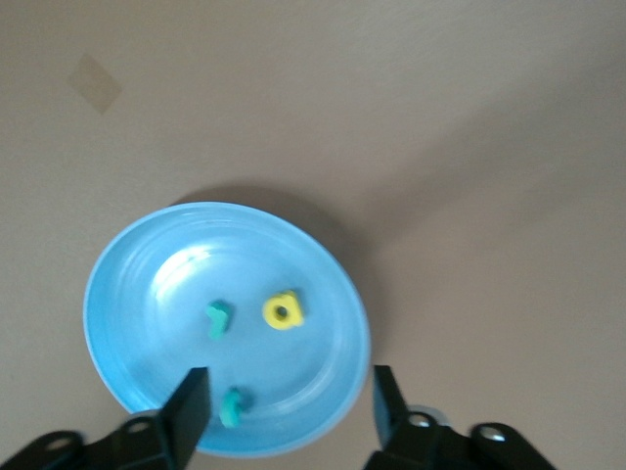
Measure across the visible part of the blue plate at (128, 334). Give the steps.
Actual span ≈ 19.3 cm
Edge pixels: (99, 258), (356, 397)
Span in pixels = √((356 − 99)² + (397 − 258)²) = 292 px
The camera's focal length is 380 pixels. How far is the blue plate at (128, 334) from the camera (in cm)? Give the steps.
Depth = focal length × actual span / span in pixels = 380 × 19.3 / 292 = 25.1 cm
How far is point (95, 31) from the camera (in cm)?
22.2
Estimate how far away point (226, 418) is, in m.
0.276
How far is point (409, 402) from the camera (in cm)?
28.9
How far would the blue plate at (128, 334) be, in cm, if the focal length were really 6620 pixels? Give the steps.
Depth = focal length × actual span / span in pixels = 6620 × 19.3 / 292 = 437.6 cm
